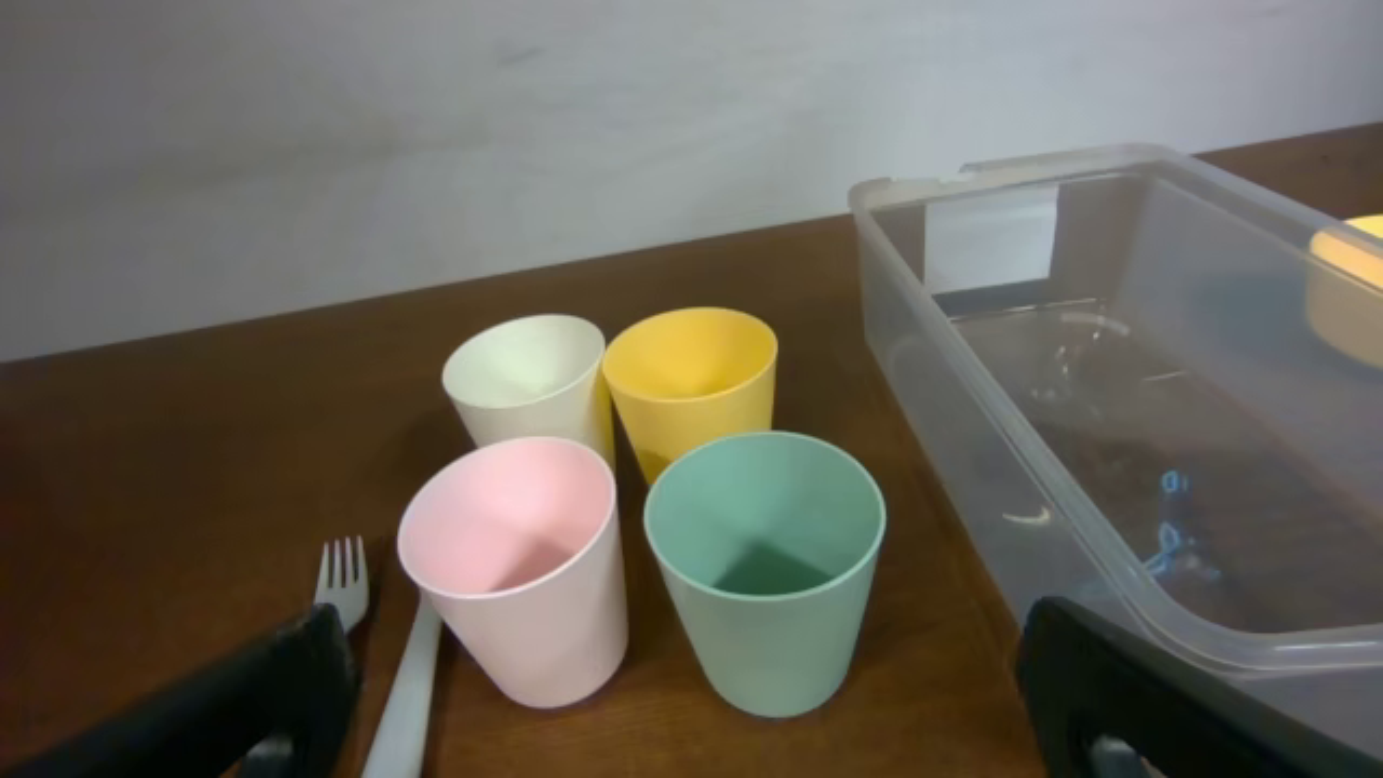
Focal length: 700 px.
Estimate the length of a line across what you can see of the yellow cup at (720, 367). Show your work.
Physical span ~ 7.6 cm
Edge pixels: (620, 414), (777, 341)
Apparent span = sqrt((777 - 620)**2 + (414 - 341)**2) = 173 px
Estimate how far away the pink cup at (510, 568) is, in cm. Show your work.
Physical span ~ 9.7 cm
Edge pixels: (499, 444), (524, 703)
Apparent span = sqrt((524 - 499)**2 + (703 - 444)**2) = 260 px
Depth = focal length * physical span / apparent span = 700 * 9.7 / 260 = 26.1 cm
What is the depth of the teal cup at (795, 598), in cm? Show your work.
Physical span ~ 9.7 cm
Edge pixels: (734, 438), (832, 692)
Apparent span = sqrt((832 - 734)**2 + (692 - 438)**2) = 272 px
Depth = focal length * physical span / apparent span = 700 * 9.7 / 272 = 25.0 cm
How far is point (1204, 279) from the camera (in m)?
0.371
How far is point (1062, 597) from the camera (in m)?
0.229
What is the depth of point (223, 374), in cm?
52.2
